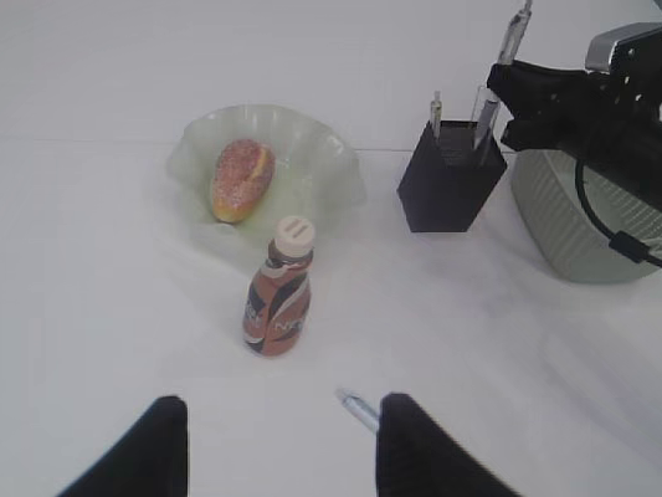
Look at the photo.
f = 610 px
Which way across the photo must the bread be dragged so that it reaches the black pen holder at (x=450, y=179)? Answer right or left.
Right
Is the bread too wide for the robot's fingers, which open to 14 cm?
No
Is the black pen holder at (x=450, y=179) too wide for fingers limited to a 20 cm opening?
No
